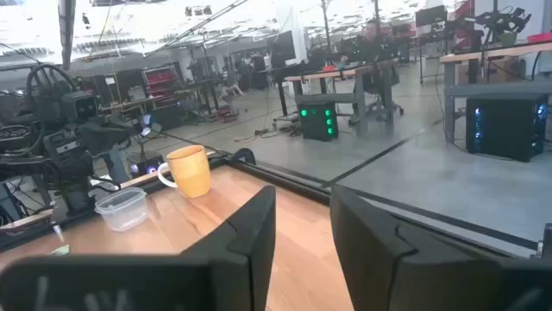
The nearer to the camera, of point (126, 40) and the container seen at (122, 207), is the container seen at (122, 207).
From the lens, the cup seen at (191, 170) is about 61 cm away.
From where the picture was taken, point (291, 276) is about 35 cm away.
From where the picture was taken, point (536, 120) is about 223 cm away.
